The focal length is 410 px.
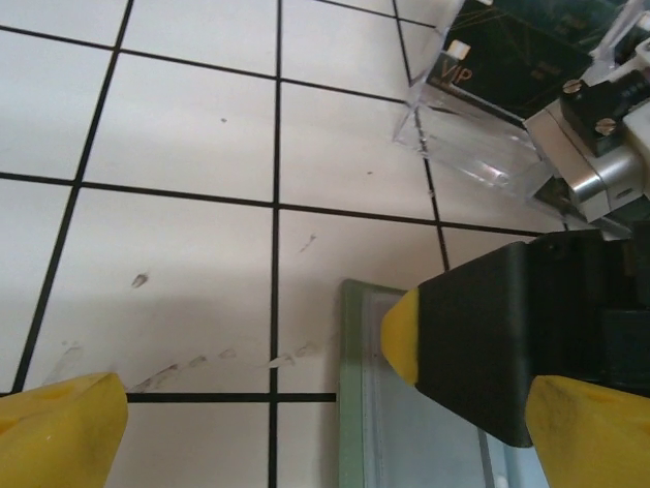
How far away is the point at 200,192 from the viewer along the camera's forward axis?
216mm

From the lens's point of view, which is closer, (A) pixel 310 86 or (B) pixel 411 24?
(A) pixel 310 86

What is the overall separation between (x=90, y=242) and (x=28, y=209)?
3.3 centimetres

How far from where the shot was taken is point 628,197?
163 millimetres

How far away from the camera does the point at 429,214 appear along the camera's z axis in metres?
0.251

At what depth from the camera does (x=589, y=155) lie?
0.499 feet

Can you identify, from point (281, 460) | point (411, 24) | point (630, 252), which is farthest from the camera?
point (411, 24)

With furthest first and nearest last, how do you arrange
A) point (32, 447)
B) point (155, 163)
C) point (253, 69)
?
1. point (253, 69)
2. point (155, 163)
3. point (32, 447)

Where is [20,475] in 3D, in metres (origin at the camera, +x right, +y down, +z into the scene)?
(-0.048, 0.036, 0.063)

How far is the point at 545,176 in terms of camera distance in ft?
0.875

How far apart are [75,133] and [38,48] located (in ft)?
0.219

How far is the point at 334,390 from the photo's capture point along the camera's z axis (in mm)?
187

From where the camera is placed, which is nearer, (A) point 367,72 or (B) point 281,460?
(B) point 281,460

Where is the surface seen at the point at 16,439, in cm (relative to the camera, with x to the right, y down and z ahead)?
(-4.9, 3.1, 6.3)

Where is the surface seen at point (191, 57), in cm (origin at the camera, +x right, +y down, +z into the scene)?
(-8.5, -11.9, 25.9)

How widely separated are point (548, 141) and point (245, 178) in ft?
0.486

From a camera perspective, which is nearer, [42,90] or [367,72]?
[42,90]

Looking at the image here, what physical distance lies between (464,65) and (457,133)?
5.0cm

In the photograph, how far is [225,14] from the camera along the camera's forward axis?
0.943ft

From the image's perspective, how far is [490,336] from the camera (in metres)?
0.123

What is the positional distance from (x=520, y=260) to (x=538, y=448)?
0.053m

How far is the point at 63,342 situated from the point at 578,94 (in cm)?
22.5

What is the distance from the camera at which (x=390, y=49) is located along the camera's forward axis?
320 mm
